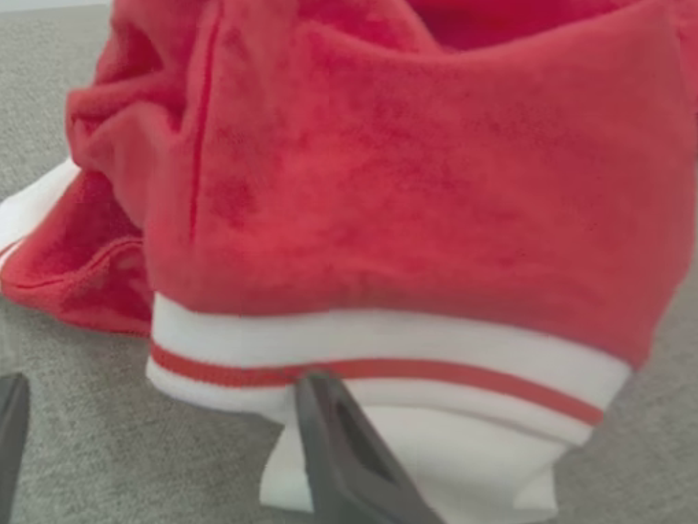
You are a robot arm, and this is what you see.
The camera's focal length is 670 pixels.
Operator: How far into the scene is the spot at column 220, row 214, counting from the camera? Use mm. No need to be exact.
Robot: The scene depth at the spot at column 220, row 214 is 104 mm.
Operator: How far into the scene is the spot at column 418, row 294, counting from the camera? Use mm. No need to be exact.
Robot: The scene depth at the spot at column 418, row 294 is 118 mm.
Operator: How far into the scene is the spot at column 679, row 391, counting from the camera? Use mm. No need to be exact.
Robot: The scene depth at the spot at column 679, row 391 is 196 mm.
